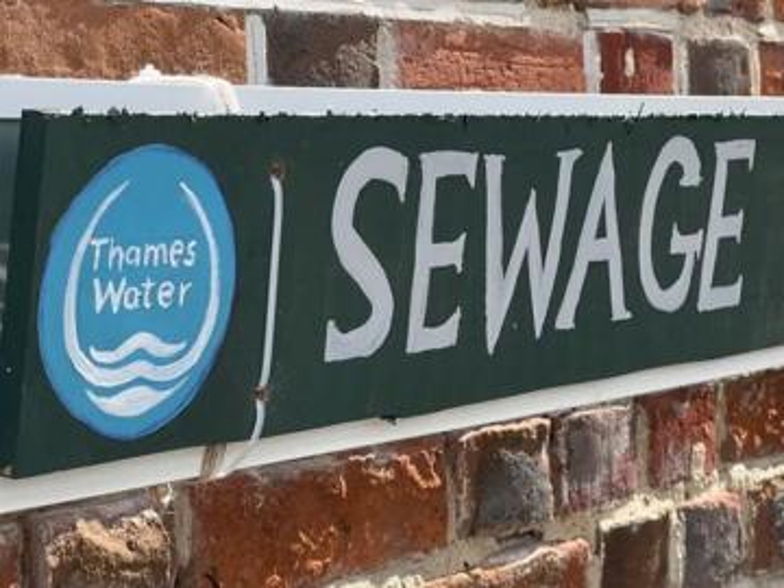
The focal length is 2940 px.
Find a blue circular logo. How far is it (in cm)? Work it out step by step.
Pixel: (138, 292)
Opposite edges: (107, 436), (168, 147)
Apparent span = sqrt((168 - 107)**2 + (436 - 147)**2) = 295 px
Physical span ~ 14.5 cm
Depth = focal length * physical span / apparent span = 2940 * 14.5 / 295 = 144.5 cm
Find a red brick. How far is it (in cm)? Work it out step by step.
Pixel: (488, 57)
Opposite edges: (399, 51), (582, 64)
Apparent span = sqrt((582 - 399)**2 + (64 - 51)**2) = 183 px
Physical span ~ 11.6 cm
Depth = focal length * physical span / apparent span = 2940 * 11.6 / 183 = 186.4 cm
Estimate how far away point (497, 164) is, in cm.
166.5
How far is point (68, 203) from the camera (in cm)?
139.6
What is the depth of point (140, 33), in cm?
161.2
